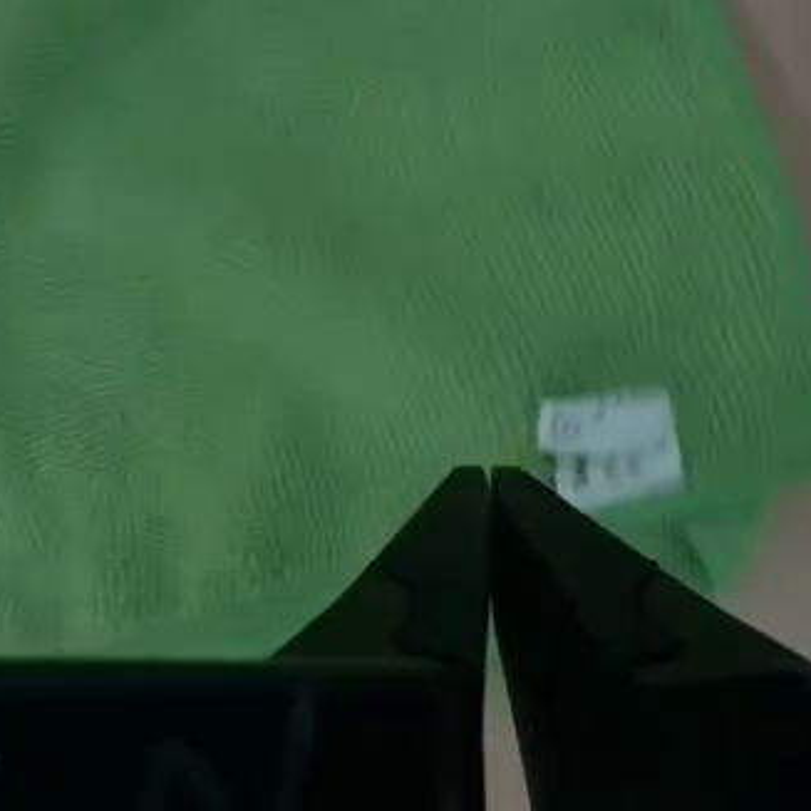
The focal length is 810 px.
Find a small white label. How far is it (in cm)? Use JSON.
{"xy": [611, 445], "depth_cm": 14.8}
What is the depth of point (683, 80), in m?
0.15
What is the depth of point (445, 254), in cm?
15.4
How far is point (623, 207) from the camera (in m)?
0.15
